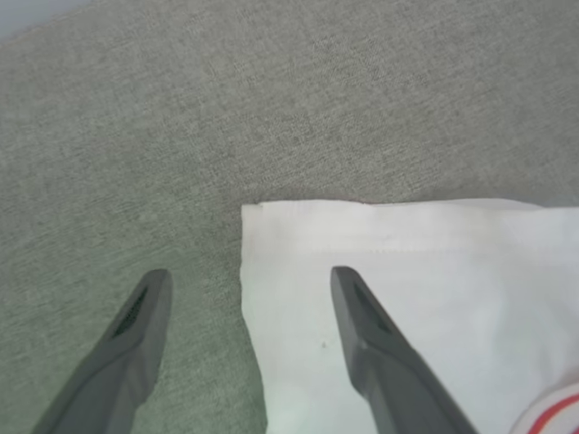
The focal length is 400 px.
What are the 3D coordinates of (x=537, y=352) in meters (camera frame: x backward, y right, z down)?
(-0.177, 0.105, 0.058)

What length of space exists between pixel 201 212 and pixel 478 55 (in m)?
0.161

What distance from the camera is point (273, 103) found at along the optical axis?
0.620ft

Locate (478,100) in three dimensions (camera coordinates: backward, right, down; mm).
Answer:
(-202, 92, -57)

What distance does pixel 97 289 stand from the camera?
16.2cm

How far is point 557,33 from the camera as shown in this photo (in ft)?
0.717

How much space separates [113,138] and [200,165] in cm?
4.3

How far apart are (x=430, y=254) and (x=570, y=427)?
0.092m

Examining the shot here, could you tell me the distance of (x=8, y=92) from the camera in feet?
0.577

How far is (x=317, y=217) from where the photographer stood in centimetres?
17.8

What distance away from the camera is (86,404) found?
0.065 metres

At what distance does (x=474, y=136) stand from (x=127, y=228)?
0.543ft

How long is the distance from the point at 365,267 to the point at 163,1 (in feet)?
0.517

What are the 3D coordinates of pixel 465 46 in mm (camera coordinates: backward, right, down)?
(-209, 90, -88)

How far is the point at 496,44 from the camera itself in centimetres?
21.2

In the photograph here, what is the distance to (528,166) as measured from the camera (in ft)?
0.641

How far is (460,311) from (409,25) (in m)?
0.143

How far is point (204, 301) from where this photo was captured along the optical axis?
0.542ft
